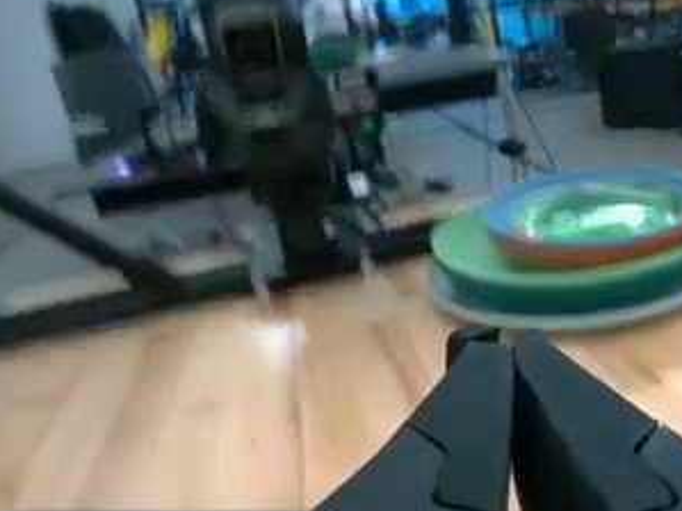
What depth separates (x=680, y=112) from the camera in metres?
4.778

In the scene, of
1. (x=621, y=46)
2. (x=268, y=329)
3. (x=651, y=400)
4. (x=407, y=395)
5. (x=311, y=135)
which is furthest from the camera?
(x=621, y=46)

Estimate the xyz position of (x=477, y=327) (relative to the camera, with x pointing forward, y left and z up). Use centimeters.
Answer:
(58.1, -11.0, -5.7)

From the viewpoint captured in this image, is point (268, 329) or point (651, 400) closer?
point (651, 400)

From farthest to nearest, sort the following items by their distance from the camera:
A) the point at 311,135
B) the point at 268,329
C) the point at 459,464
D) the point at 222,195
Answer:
the point at 222,195 > the point at 268,329 > the point at 311,135 > the point at 459,464

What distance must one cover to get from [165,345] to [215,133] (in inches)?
8.49

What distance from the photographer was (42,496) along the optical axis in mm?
486

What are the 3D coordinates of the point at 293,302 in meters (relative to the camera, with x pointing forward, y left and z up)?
(0.724, 0.043, -0.044)

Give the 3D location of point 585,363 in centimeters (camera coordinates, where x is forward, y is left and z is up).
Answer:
(49.0, -16.7, -7.4)

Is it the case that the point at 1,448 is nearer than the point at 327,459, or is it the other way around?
the point at 327,459

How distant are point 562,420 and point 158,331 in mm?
671

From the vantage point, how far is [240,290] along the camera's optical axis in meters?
0.777

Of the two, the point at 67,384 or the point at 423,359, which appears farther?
the point at 67,384

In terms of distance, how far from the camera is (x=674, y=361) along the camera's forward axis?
0.468m

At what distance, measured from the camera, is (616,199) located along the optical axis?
2.203 feet

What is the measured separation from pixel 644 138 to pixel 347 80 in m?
4.707

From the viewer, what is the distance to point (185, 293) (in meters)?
0.770

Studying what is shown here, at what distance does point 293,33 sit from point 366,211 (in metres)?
0.294

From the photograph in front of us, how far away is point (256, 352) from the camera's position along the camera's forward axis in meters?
0.630

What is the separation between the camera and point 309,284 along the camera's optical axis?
30.05 inches

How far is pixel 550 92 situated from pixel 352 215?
4896mm

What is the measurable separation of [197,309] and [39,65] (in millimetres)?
4553

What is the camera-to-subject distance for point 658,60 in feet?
15.500
